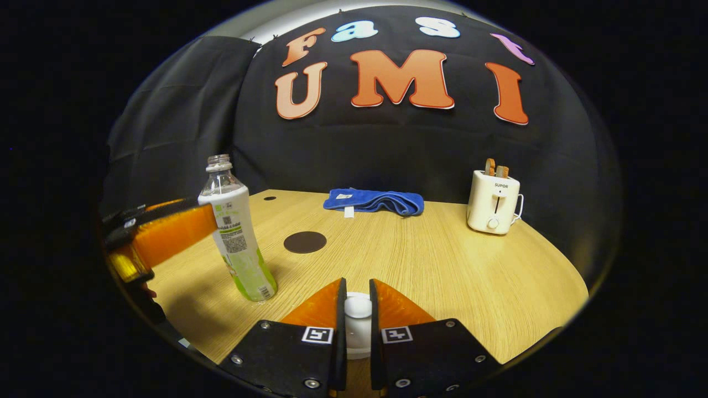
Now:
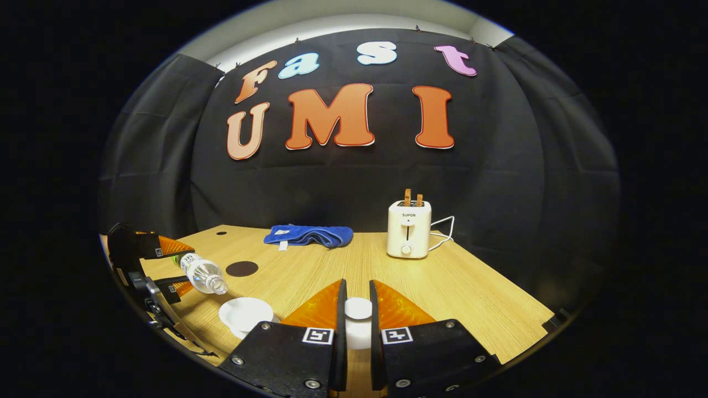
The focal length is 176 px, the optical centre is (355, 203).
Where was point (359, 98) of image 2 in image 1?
[433, 63]
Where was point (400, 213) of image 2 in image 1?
[492, 182]
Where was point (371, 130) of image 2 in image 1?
[450, 94]
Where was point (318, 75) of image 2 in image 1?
[379, 40]
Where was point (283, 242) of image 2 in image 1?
[348, 208]
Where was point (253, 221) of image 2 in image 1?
[307, 185]
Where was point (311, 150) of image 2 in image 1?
[382, 108]
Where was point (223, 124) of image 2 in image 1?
[270, 87]
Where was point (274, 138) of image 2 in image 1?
[336, 96]
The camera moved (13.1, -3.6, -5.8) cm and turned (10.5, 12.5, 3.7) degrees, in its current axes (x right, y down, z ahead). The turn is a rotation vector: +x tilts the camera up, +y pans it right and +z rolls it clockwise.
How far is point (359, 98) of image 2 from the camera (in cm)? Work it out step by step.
Match in image 1: (433, 63)
Lens distortion: too large to triangulate
Estimated depth ~ 60.3 cm
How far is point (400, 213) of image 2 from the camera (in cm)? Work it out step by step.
Match in image 1: (492, 182)
Lens distortion: too large to triangulate
Estimated depth ~ 47.2 cm
